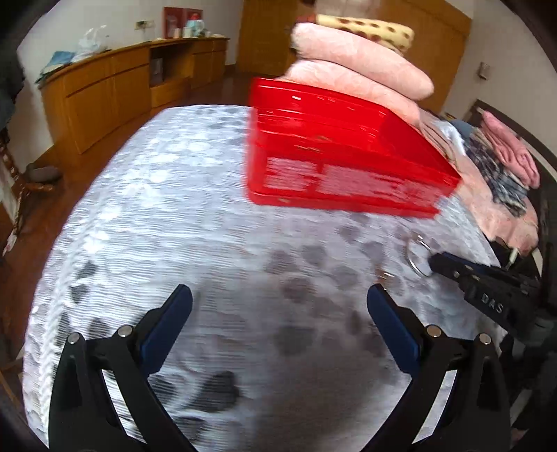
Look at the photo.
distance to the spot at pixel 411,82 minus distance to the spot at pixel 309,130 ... 31.1 centimeters.
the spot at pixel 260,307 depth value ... 12.9 centimeters.
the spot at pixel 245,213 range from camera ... 17.9 centimeters.
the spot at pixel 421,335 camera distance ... 6.2 centimeters.
